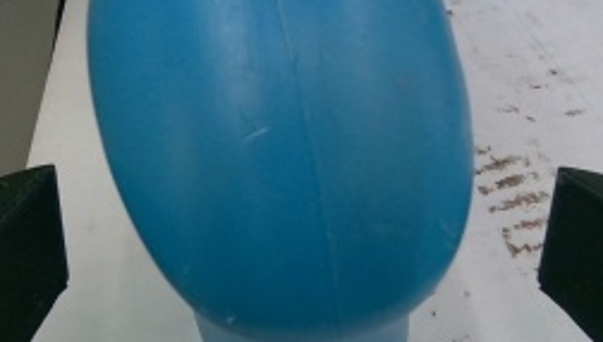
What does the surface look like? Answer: It is a whitish surface with some brown marks on it.
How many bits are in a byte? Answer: Eight bits
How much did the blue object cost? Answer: The photo can't tell what it cost.
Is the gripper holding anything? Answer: No, its dark fingers are open and don't appear to be touching anything.
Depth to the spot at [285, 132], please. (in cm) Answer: Estimated at 6.0 centimetres.
